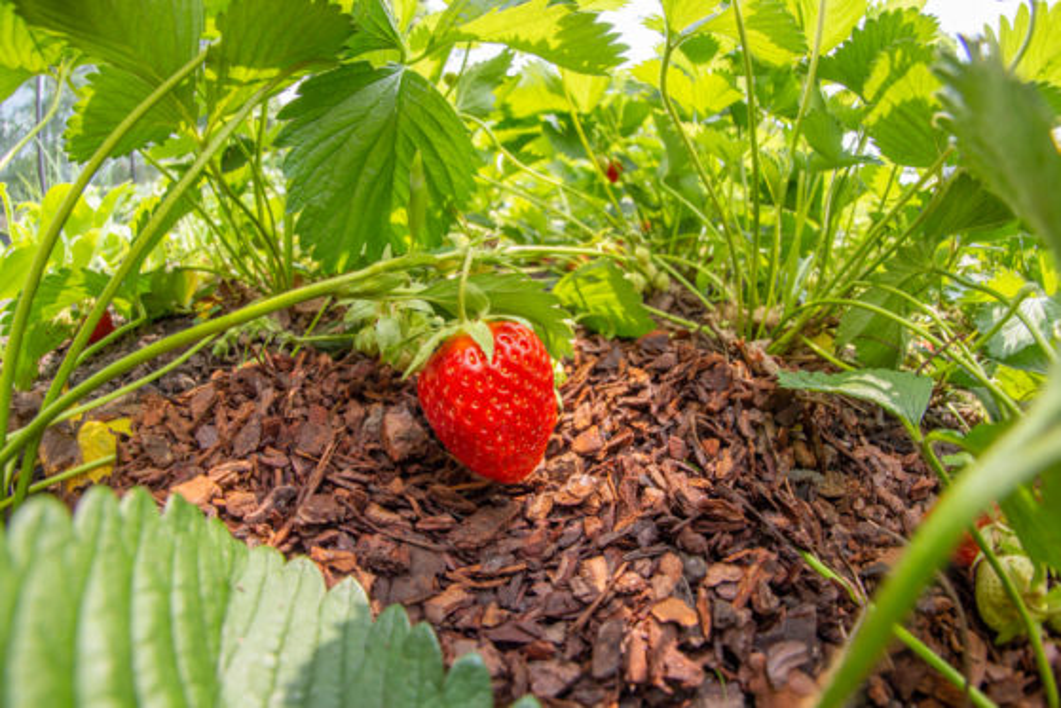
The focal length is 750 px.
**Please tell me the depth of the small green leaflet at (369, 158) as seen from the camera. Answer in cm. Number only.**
23.1

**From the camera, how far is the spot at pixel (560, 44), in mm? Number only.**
218

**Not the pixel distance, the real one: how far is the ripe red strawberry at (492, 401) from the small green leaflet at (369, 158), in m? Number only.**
0.086

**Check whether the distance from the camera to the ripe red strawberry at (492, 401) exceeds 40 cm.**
no

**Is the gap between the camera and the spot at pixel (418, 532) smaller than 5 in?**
no

